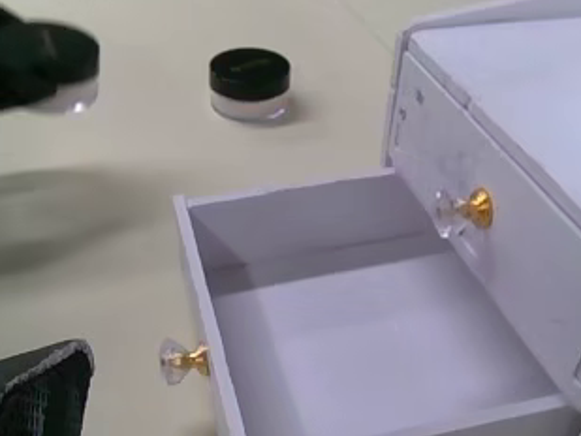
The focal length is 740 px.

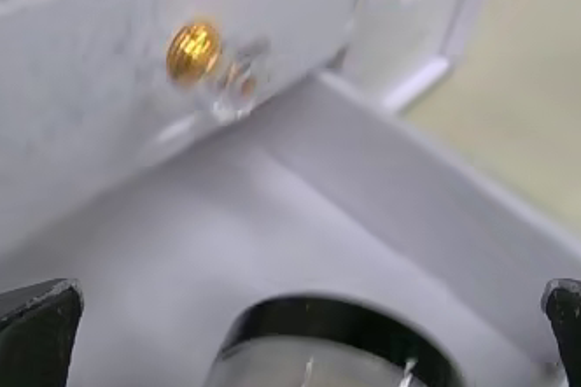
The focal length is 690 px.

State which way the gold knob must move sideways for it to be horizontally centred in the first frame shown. right
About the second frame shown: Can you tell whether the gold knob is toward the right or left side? left
